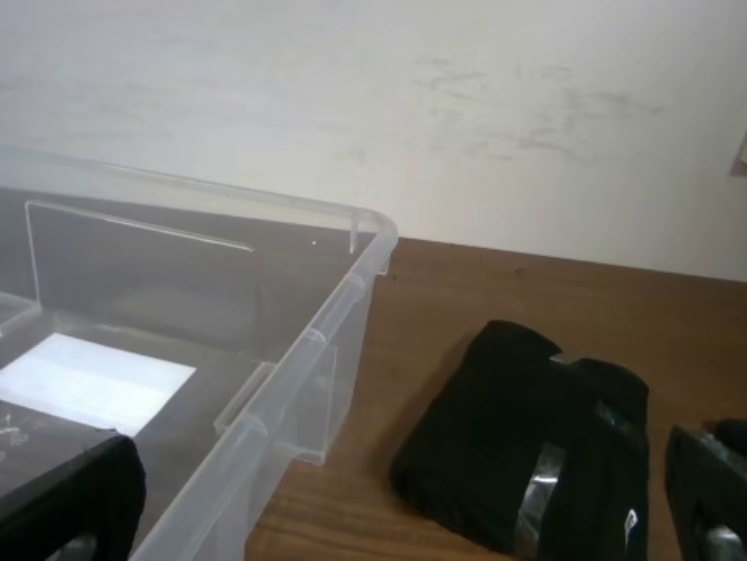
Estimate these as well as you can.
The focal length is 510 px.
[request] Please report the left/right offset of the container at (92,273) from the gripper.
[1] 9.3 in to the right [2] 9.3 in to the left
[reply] [2]
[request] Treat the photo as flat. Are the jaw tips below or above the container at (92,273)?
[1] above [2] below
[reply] [2]
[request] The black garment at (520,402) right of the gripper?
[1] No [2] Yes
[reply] [2]
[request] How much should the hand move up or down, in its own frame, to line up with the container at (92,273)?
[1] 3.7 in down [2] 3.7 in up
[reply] [1]
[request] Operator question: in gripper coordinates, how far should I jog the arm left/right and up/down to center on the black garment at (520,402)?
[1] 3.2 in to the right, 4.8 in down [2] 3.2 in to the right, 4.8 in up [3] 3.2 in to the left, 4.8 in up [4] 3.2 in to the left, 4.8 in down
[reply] [1]
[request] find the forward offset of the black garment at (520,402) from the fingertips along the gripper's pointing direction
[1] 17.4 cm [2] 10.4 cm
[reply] [1]
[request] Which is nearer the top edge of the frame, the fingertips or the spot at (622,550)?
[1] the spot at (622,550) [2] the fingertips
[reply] [2]
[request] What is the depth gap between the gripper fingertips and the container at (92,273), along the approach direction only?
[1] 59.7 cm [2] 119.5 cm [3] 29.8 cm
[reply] [3]
